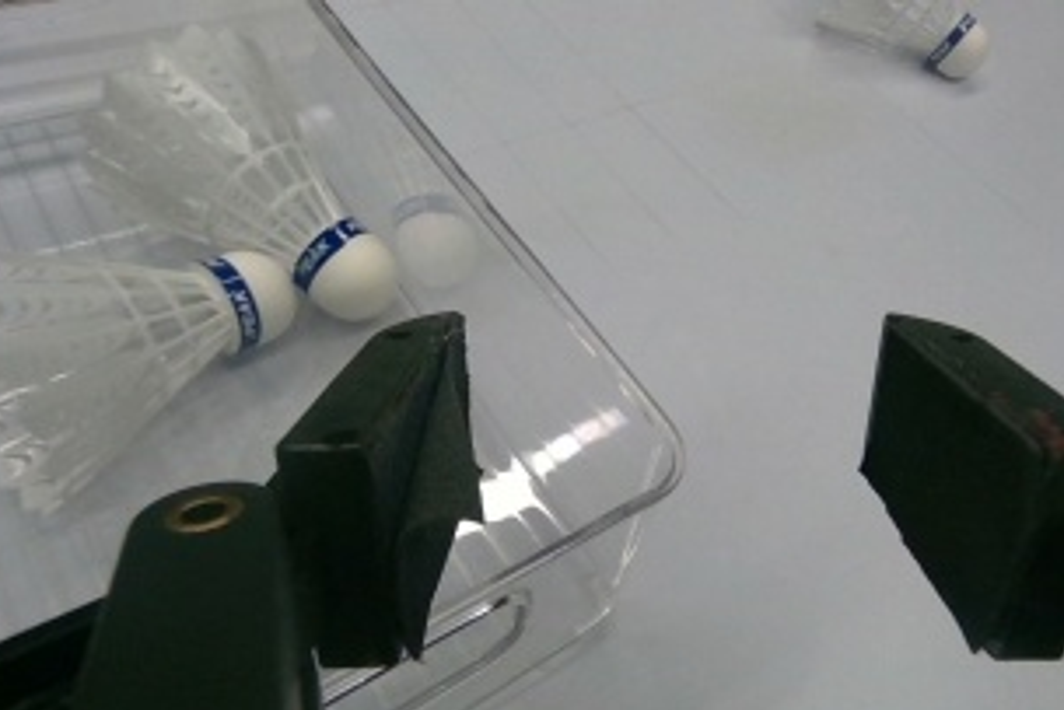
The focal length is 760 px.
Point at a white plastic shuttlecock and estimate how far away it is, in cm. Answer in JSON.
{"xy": [68, 341], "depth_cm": 16.3}
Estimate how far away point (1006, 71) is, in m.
0.393
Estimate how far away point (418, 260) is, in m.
0.251
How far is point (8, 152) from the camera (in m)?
0.246
